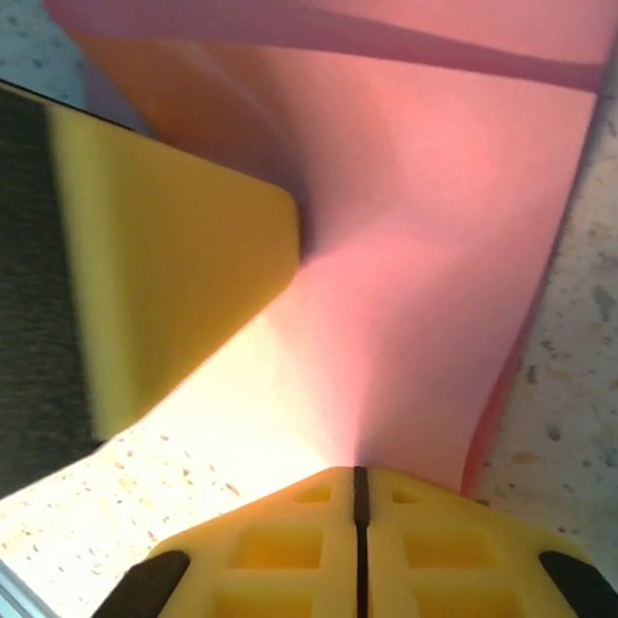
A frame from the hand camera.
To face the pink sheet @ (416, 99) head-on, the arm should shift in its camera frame up.
